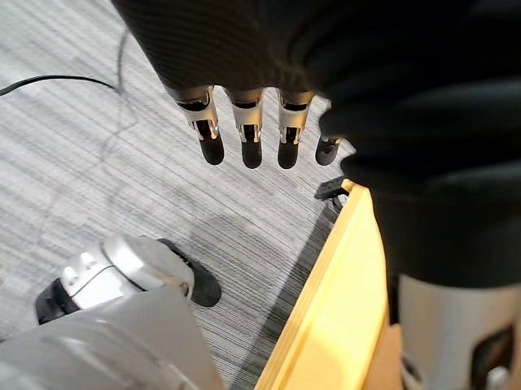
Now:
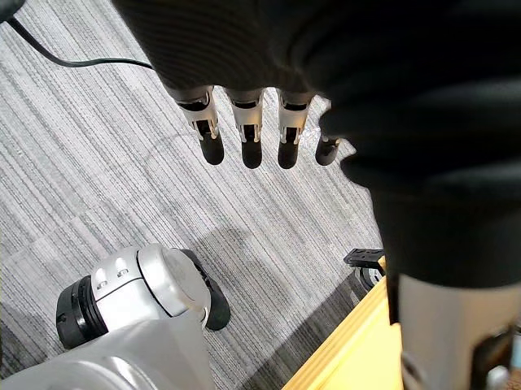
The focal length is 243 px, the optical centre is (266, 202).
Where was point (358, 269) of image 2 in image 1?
[330, 200]
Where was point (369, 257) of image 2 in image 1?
[334, 186]
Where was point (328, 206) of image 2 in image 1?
hidden
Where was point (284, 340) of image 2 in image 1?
[282, 284]
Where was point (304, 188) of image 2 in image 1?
hidden
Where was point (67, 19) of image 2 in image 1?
out of view
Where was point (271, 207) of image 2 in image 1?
[229, 171]
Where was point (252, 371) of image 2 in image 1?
[263, 320]
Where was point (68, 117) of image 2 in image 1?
out of view
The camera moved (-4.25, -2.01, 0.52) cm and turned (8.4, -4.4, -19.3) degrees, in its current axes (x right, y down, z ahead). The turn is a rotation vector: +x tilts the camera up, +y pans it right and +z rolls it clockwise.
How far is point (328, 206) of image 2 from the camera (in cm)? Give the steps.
Match in image 1: hidden, so can't triangulate
Depth by eye ≈ 68.5 cm
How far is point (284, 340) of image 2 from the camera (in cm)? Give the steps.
Match in image 1: (282, 284)
Lens distortion: small
Without the rotation = (282, 284) rotated by (-8.4, 4.4, 19.3) degrees = (266, 330)
Disparity in x = 266 − 284 = -18 px
Pixels from centre = 266 − 266 = 0 px
Depth = (focal length × move right − pixels from centre × move ahead) / disparity = (243 × (-4.25) − 0 × 0.52) / (-18) = (-1032.75 − 0) / (-18) = -1032.75 / (-18) = 57.4 cm
